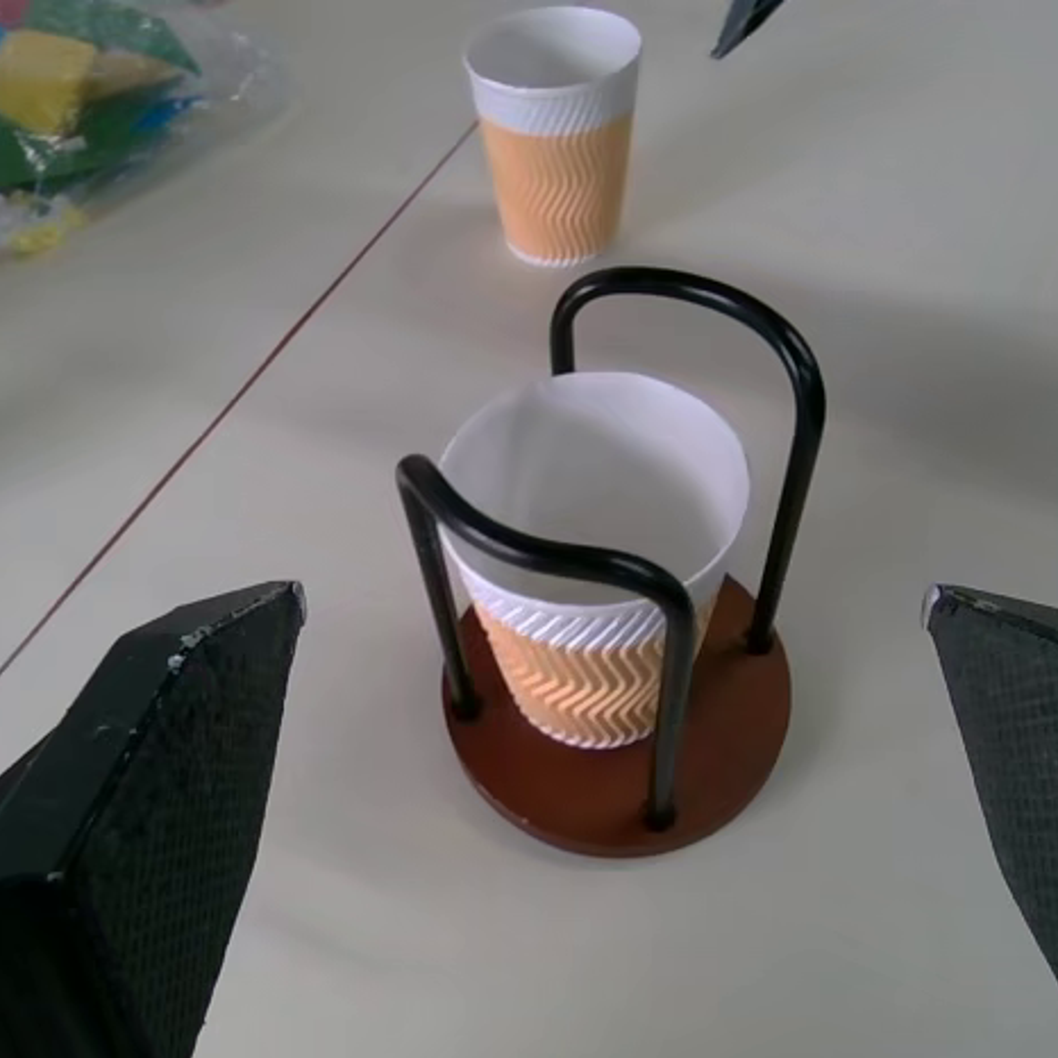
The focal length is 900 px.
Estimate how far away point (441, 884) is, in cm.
23.2
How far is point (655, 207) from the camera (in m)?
0.402
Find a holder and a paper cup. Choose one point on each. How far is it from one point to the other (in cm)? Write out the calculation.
Holder: pixel (577, 800), depth ≈ 23.3 cm
Paper cup: pixel (552, 69), depth ≈ 36.2 cm
Offset in the image plane ≈ 26.0 cm
Depth offset = 36.2 − 23.3 = 12.9 cm
Distance = √(offset in the image plane² + depth offset²) = √(26.0² + 12.9²) = 29.0 cm
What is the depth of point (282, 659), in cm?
9.4
